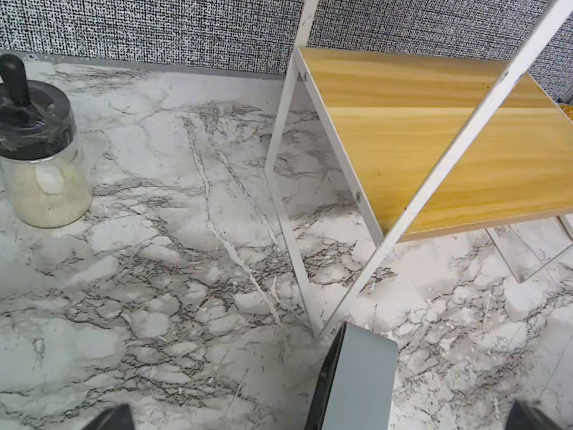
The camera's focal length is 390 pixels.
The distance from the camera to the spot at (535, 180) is 32.5 centimeters.
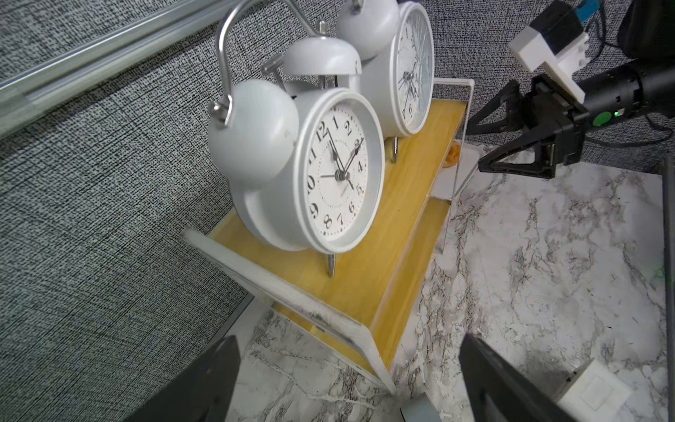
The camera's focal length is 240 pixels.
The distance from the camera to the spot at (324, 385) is 43.2 centimeters.
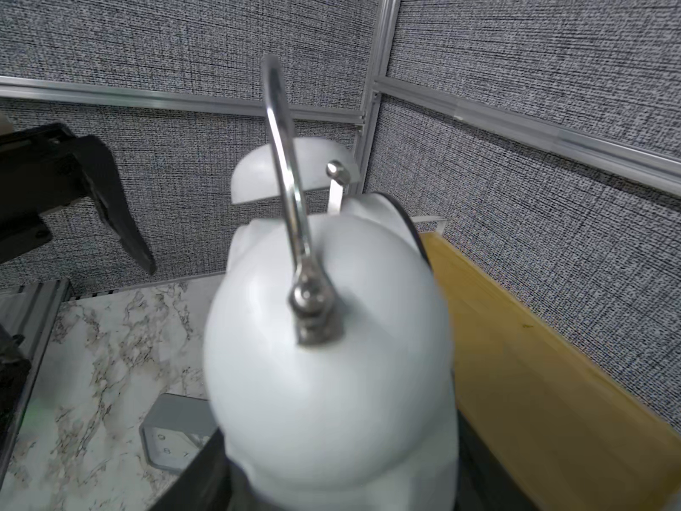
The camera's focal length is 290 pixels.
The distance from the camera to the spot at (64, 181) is 18.9 centimeters.
